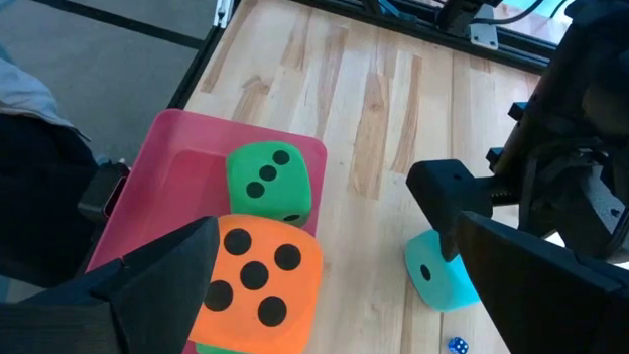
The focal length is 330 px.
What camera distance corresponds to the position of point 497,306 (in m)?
0.088

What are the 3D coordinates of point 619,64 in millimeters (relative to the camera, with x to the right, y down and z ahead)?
(150, -55, 160)

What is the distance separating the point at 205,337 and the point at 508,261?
165mm

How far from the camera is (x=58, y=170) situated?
1.587ft

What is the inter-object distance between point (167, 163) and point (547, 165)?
365 millimetres

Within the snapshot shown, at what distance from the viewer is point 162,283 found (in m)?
0.074

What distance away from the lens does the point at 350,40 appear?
0.540m

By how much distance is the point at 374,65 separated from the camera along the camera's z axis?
20.65 inches

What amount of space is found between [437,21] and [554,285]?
59.8 cm

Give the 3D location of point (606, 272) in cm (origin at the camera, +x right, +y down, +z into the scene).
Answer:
(5.9, 1.9, 6.5)

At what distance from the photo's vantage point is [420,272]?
34.4 cm

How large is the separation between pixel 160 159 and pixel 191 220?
0.075 m

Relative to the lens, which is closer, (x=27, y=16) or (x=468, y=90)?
(x=468, y=90)

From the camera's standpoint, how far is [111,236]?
291 mm

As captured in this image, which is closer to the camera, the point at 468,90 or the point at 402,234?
the point at 402,234

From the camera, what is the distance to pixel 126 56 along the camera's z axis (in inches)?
57.42

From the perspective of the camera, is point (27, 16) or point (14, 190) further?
point (27, 16)
